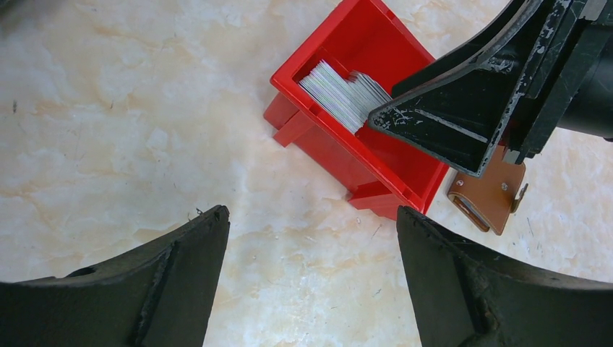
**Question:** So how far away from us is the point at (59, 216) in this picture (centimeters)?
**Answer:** 20.8 centimeters

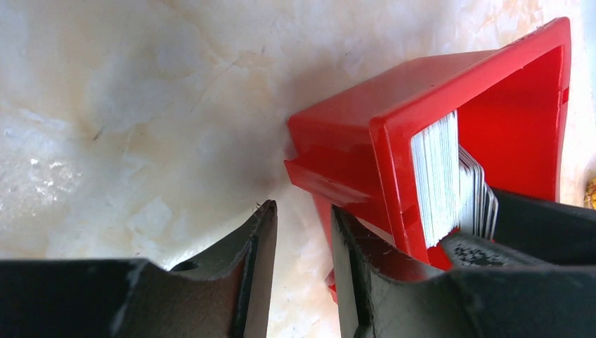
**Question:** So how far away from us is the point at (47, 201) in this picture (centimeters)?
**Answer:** 11.1 centimeters

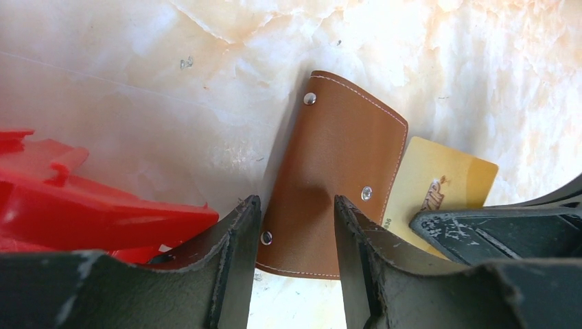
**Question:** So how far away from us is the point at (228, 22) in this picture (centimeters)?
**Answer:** 13.7 centimeters

